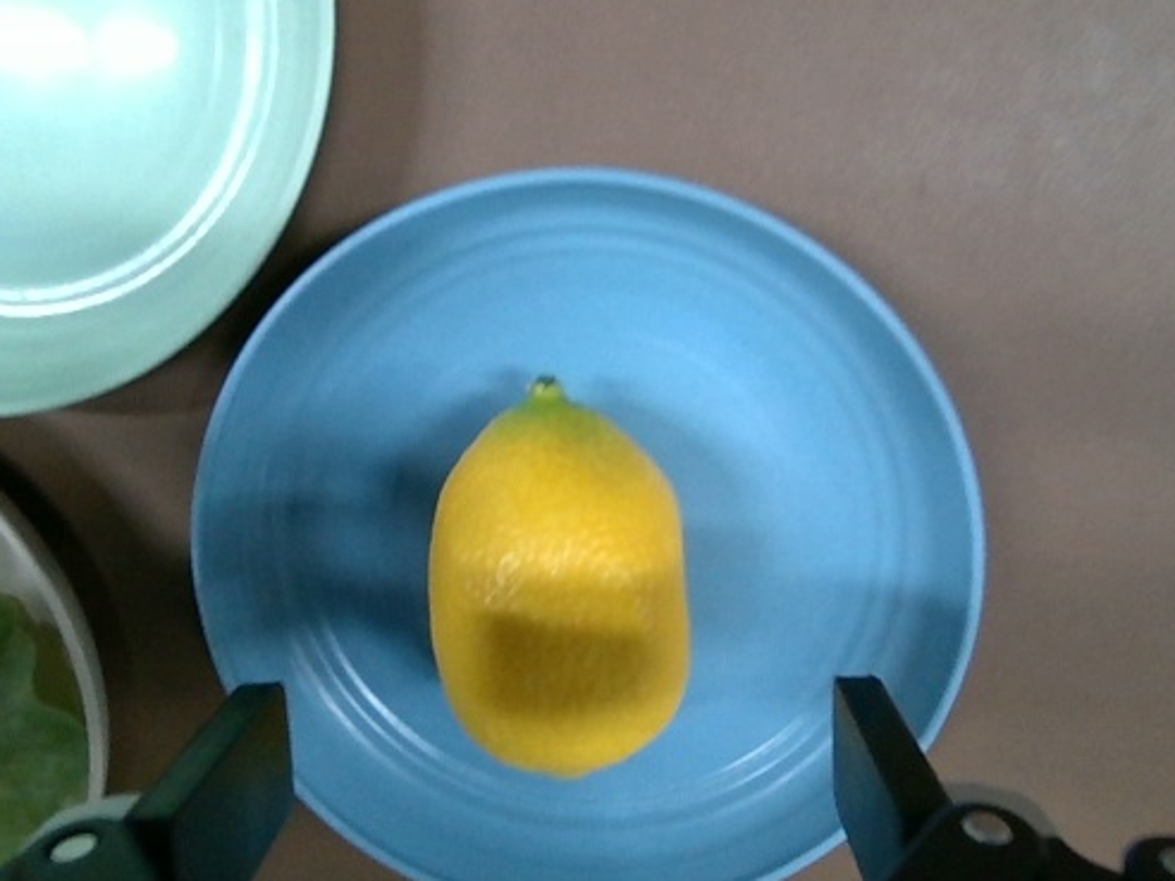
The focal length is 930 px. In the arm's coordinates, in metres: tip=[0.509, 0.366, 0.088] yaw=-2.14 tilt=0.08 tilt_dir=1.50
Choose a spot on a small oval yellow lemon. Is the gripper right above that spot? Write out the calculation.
Small oval yellow lemon: pixel (560, 578)
Spot straight below the gripper: (580, 623)
Gap right in the picture ≈ -0.004 m
Gap up in the picture ≈ 0.010 m
Picture right, in the arm's axes = (cos(yaw), sin(yaw)) = (cos(-2.14), sin(-2.14)) = (-0.539, -0.842)
Picture up, in the arm's axes = (-sin(yaw), cos(yaw)) = (0.842, -0.539)
Move = gap right × picture right + gap up × picture up = -0.004 × (-0.539, -0.842) + 0.010 × (0.842, -0.539) = (0.011, -0.002) m
Goal = tip + move = (0.509, 0.366) + (0.011, -0.002) = (0.520, 0.364) m
Length of the move = √(0.011² + (-0.002)²) = 0.011 m
Lined up (within 0.02 m)? 0.011 < 0.02, so yes
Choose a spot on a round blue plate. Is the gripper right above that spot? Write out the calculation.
Round blue plate: pixel (810, 399)
Spot straight below the gripper: (580, 623)
Gap right in the picture ≈ 0.054 m
Gap up in the picture ≈ 0.036 m
Picture right, in the arm's axes = (cos(yaw), sin(yaw)) = (cos(-2.14), sin(-2.14)) = (-0.539, -0.842)
Picture up, in the arm's axes = (-sin(yaw), cos(yaw)) = (0.842, -0.539)
Move = gap right × picture right + gap up × picture up = 0.054 × (-0.539, -0.842) + 0.036 × (0.842, -0.539) = (0.001, -0.065) m
Goal = tip + move = (0.509, 0.366) + (0.001, -0.065) = (0.510, 0.301) m
Length of the move = √(0.001² + (-0.065)²) = 0.065 m
Lined up (within 0.02 m)? 0.065 ≥ 0.02, so no
